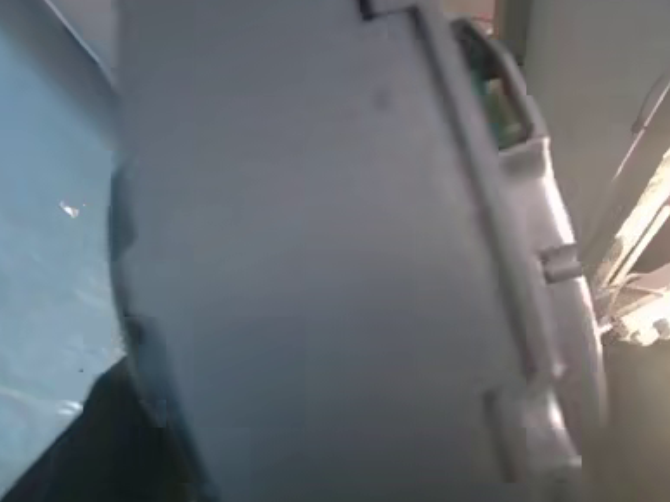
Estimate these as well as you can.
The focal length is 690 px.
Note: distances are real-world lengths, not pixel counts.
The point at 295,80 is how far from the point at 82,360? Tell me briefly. approx 10.4 in
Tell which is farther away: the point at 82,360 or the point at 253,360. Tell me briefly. Looks like the point at 82,360.
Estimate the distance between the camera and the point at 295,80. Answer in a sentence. The camera is 2.6 in from the point at 295,80.
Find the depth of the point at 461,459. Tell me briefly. Roughly 2.5 in.
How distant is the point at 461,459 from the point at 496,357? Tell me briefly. Around 0.4 in.
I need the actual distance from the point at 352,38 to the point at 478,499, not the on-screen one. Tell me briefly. Approximately 1.8 in.
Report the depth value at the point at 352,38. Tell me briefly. Close to 2.7 in.
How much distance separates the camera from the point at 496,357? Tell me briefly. Close to 2.4 in.
